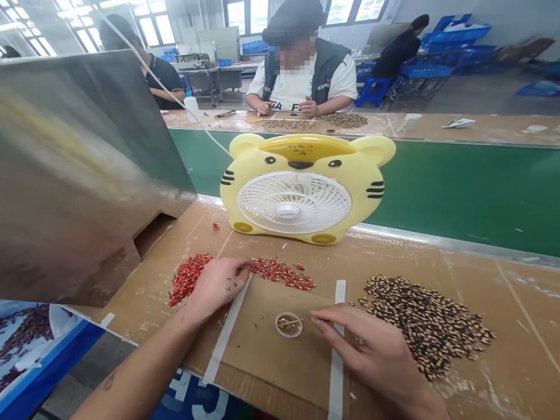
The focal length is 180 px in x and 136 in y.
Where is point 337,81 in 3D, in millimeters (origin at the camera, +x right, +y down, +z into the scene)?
(277, -866, 1030)

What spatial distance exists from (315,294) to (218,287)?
18.6cm

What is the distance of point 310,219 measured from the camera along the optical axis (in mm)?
343

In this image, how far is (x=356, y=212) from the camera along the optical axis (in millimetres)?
332

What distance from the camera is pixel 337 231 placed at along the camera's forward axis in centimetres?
38.4

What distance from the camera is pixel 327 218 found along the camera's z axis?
34.2cm

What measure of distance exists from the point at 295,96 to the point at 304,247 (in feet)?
3.732

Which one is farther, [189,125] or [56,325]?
[189,125]

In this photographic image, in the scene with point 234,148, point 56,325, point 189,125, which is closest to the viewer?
point 234,148

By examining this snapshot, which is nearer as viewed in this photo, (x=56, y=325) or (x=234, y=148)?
(x=234, y=148)

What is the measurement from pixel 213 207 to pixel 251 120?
83.8 cm

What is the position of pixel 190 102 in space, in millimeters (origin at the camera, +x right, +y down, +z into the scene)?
(-463, -749, 863)

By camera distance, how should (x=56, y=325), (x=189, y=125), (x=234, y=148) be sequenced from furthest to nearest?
(x=189, y=125) > (x=56, y=325) > (x=234, y=148)

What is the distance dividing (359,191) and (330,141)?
107mm

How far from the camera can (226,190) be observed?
1.028ft

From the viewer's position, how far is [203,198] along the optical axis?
520mm

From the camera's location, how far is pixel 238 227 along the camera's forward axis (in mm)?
406

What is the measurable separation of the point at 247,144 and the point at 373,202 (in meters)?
0.216

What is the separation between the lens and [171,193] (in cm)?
38.5

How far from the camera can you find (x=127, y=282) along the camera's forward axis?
12.49 inches

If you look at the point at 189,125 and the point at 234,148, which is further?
the point at 189,125

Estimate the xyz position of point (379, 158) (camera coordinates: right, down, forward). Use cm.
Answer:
(11.6, -8.5, 26.3)

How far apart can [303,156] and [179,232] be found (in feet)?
1.206
